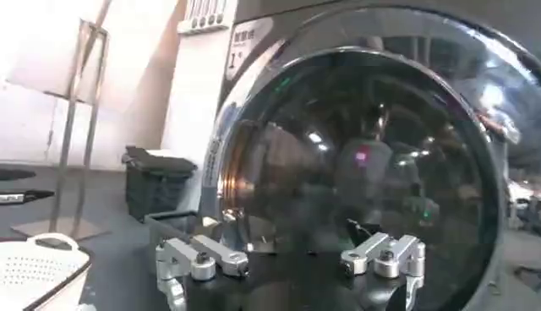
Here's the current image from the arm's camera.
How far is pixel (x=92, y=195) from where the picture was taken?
211.5 cm
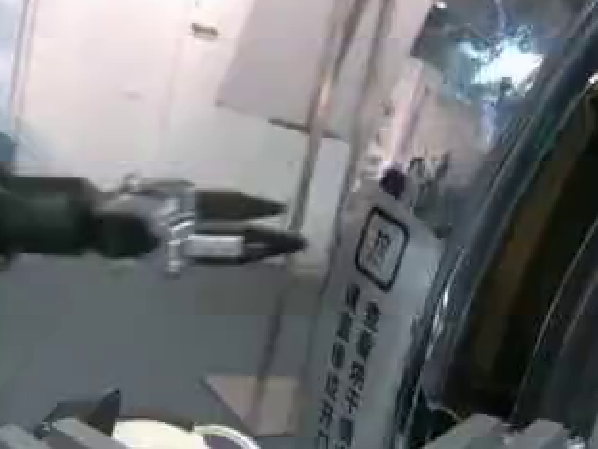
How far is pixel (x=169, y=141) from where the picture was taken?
335.4 cm
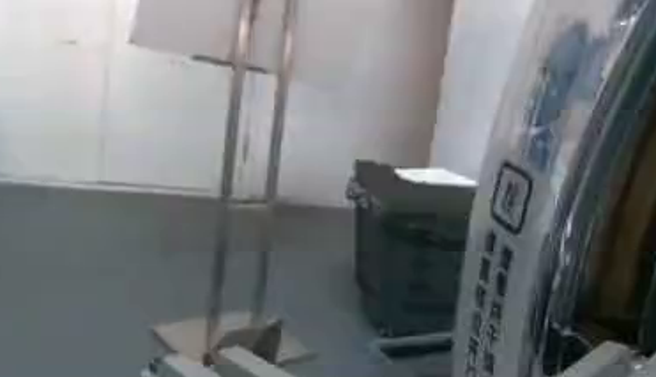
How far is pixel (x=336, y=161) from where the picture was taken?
325.8 cm
